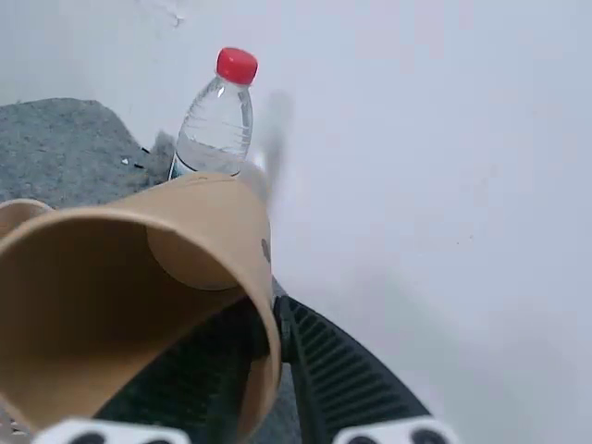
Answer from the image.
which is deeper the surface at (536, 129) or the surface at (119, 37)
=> The surface at (119, 37)
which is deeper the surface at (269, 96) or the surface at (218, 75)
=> The surface at (269, 96)
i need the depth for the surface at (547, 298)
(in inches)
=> ~12.2 in
